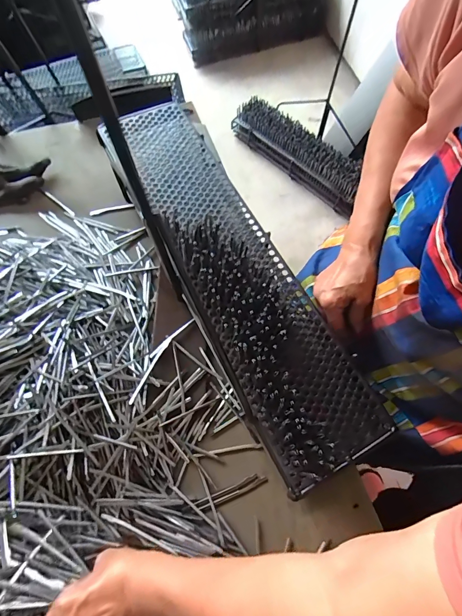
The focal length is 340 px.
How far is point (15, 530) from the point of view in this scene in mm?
431

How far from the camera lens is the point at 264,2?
1.32 metres

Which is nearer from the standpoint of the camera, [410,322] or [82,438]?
[410,322]

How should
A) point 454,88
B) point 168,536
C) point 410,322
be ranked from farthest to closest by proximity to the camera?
point 168,536 → point 410,322 → point 454,88

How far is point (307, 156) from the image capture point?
1.15 m

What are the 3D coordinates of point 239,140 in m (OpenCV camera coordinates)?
(0.034, -0.667, 1.312)

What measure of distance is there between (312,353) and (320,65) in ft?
4.98

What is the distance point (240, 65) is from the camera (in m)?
1.48

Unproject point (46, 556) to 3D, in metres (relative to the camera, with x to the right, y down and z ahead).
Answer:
(-0.213, 0.287, 0.413)

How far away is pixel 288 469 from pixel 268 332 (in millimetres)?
162

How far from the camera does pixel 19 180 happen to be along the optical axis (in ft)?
1.90

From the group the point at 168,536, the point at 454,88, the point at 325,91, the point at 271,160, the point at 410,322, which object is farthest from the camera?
the point at 325,91

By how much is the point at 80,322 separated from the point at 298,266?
0.80 m

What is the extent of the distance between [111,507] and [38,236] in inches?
17.02

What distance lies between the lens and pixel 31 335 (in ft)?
1.58

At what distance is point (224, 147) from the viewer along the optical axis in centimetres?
131.6

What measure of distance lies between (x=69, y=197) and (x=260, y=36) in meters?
1.35

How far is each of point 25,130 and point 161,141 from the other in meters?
0.32

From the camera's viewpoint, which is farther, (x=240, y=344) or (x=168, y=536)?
(x=168, y=536)

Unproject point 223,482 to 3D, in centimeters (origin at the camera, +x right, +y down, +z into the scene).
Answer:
(-1.0, 23.1, 46.4)

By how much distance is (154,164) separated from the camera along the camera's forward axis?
1.726 ft

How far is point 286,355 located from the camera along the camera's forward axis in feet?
1.40
